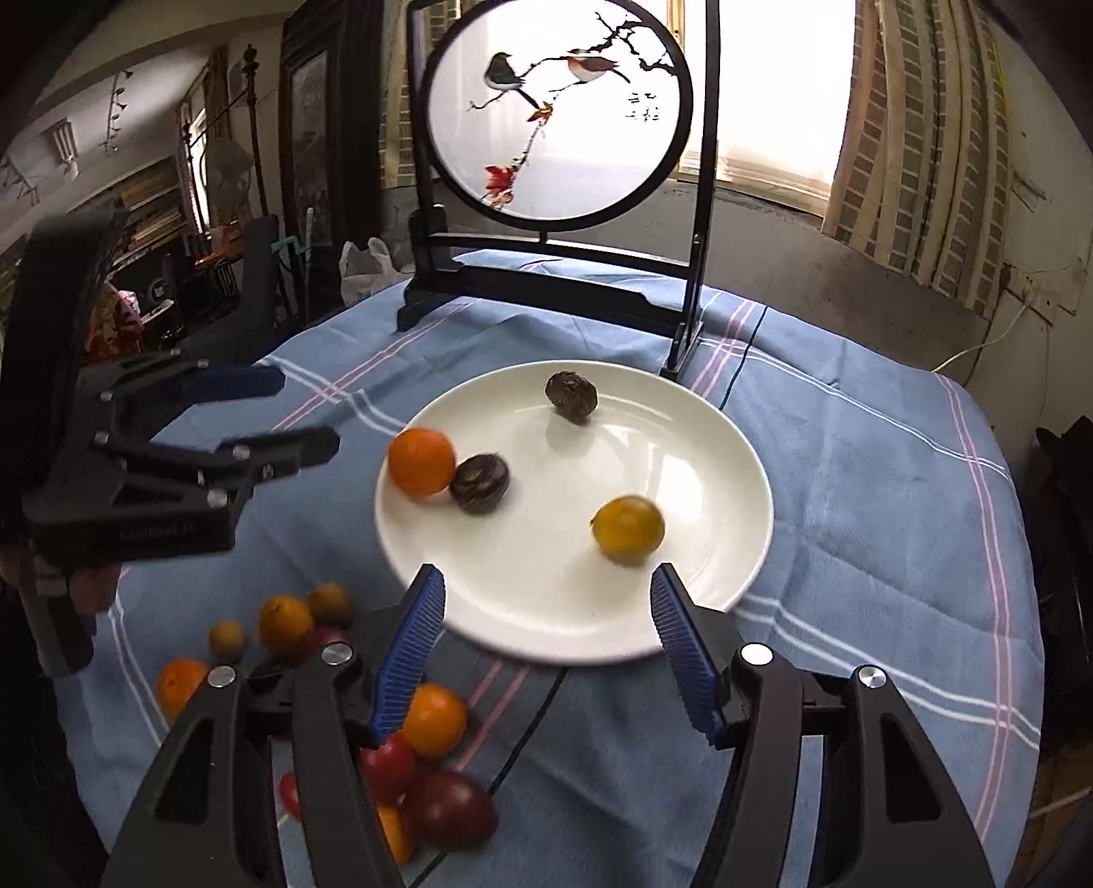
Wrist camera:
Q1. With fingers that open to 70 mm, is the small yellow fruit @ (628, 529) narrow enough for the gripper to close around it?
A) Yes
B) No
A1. A)

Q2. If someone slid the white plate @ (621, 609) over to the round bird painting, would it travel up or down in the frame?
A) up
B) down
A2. A)

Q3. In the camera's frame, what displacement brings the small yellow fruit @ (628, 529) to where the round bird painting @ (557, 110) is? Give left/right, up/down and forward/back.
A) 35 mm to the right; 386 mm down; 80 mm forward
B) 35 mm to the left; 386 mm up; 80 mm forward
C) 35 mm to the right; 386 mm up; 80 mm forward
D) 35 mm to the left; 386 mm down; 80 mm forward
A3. B)

